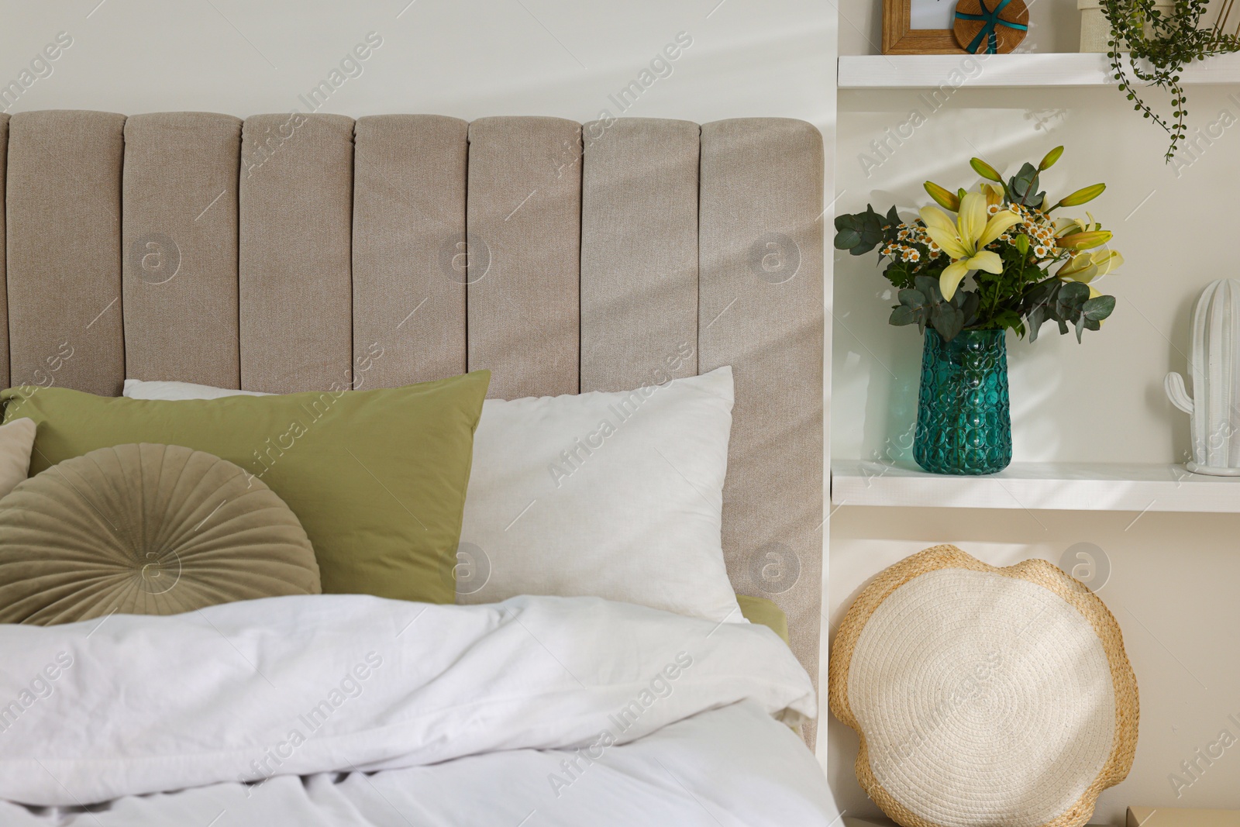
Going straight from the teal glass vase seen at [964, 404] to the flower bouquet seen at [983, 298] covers 0.14 m.
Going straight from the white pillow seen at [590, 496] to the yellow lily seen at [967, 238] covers 0.57 m.
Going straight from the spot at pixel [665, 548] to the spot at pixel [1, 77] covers 1.10 m.
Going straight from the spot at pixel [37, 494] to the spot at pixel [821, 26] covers 1.07 m.
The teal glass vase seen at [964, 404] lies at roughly 1.45 m from the camera.
